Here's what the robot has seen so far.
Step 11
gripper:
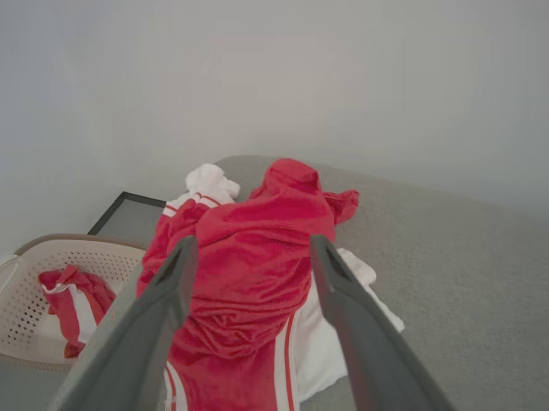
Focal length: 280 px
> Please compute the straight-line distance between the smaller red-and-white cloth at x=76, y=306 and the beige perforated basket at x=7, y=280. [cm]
13.8 cm
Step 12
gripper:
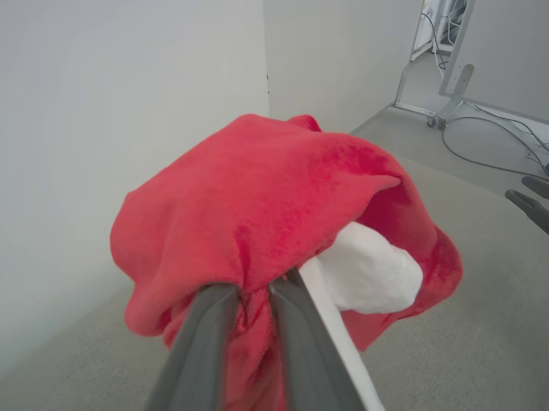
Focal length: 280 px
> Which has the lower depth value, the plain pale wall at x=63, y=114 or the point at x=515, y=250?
the plain pale wall at x=63, y=114
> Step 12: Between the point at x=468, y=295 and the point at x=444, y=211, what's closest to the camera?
the point at x=468, y=295
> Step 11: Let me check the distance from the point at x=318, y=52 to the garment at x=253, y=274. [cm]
33.8 cm
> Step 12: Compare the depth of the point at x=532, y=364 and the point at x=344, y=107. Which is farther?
the point at x=344, y=107
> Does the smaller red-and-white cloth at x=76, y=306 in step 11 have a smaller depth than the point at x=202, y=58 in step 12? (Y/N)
N
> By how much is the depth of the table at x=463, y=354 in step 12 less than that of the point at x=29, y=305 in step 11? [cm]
21.1 cm
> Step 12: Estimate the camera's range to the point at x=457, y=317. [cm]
36.4 cm
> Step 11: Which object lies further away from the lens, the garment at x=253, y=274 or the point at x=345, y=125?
the point at x=345, y=125
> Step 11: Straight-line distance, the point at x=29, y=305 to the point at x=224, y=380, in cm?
57.8 cm
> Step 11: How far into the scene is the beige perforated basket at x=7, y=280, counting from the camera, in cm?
50.5 cm
